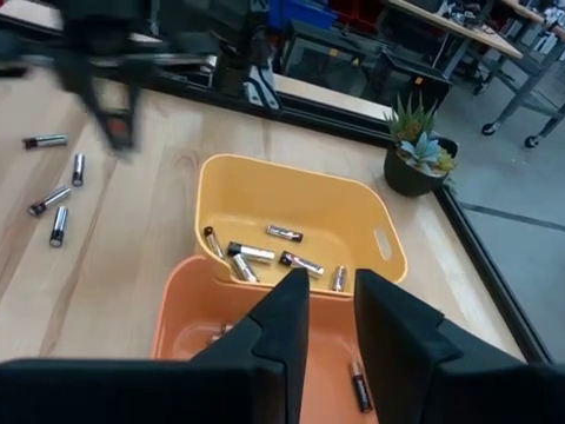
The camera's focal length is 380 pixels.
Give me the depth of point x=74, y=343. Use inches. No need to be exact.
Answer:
11 inches.
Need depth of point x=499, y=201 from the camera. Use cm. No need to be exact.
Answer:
248 centimeters.
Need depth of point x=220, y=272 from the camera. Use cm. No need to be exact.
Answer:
30 centimeters.
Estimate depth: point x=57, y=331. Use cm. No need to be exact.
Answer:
29 centimeters.
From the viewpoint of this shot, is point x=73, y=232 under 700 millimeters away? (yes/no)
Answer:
Yes.
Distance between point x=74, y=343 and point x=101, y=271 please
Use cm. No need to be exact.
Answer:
7 centimeters.
